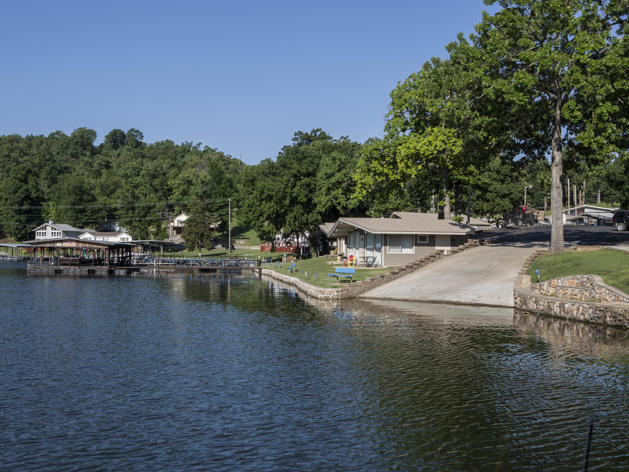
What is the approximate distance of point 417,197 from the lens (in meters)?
70.8

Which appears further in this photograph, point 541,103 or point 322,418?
point 541,103

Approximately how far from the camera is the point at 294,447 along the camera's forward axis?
1196cm

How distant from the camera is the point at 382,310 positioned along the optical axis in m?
33.1

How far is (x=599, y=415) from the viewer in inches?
543

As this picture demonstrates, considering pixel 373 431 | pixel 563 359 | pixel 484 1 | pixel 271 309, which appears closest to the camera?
pixel 373 431

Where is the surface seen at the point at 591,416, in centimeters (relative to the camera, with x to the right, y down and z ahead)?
(698, 454, 1374)

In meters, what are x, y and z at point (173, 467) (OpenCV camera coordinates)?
(-2.79, 4.58, 11.01)

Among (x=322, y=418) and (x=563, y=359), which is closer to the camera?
(x=322, y=418)

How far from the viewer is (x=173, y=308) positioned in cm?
3732

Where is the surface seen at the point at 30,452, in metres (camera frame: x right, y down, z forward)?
(-6.06, 4.61, 11.91)

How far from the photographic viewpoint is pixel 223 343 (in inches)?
941

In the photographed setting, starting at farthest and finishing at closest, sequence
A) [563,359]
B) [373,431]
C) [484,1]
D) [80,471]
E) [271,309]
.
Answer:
1. [484,1]
2. [271,309]
3. [563,359]
4. [373,431]
5. [80,471]

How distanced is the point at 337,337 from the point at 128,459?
560 inches

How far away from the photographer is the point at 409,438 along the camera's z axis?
40.9 ft

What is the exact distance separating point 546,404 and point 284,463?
25.2ft

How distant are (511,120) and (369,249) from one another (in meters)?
18.8

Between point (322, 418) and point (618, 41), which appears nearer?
point (322, 418)

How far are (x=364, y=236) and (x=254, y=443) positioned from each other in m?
46.0

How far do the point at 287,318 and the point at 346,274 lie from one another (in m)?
14.1

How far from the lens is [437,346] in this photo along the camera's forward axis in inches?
869

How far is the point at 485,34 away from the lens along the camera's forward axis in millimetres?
45069

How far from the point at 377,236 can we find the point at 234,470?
144 feet
